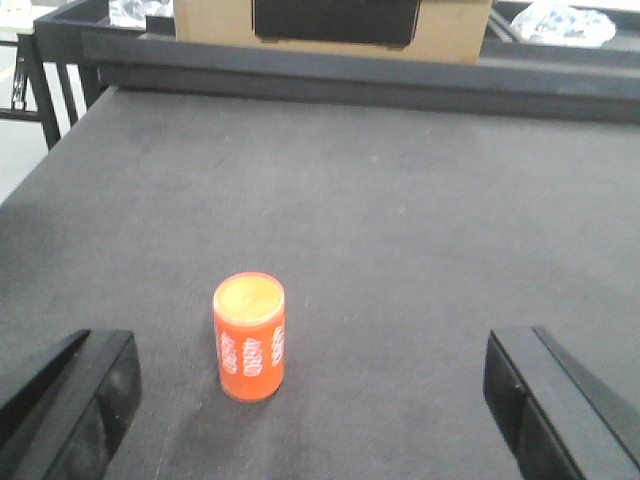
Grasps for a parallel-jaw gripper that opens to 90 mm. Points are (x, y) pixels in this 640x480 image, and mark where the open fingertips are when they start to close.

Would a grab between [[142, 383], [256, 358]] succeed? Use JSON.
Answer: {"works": false, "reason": "finger_hits_object"}

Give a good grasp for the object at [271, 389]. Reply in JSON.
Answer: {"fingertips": [[198, 331], [298, 328]]}

